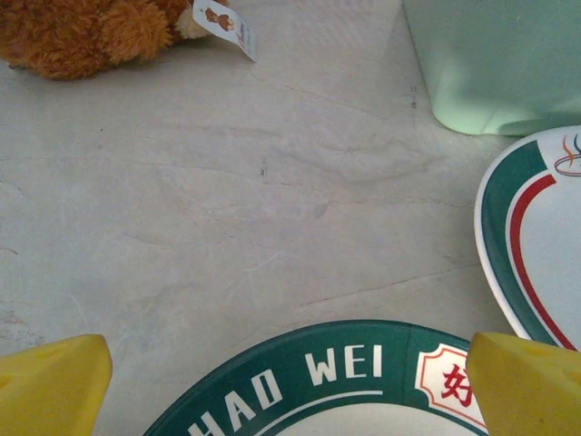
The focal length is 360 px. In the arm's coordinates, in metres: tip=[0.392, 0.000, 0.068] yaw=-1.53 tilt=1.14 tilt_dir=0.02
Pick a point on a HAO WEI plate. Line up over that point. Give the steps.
HAO WEI plate: at (309, 368)
Going straight down, the gripper lands at: (285, 387)
Offset right in the image ≈ 0.008 m
Offset up in the image ≈ 0.006 m
Image right, in the arm's axes = (cos(yaw), sin(yaw)) = (cos(-1.53), sin(-1.53)) = (0.041, -0.999)
Image up, in the arm's axes = (-sin(yaw), cos(yaw)) = (0.999, 0.041)
Move = offset right * image right + offset up * image up = 0.008 * (0.041, -0.999) + 0.006 * (0.999, 0.041) = (0.006, -0.008) m
Target = tip + move = (0.392, 0.000) + (0.006, -0.008) = (0.398, -0.008) m
Length of the move = sqrt(0.006^2 + (-0.008)^2) = 0.010 m
Already lined up (within 0.02 m)? 0.010 < 0.02, so yes
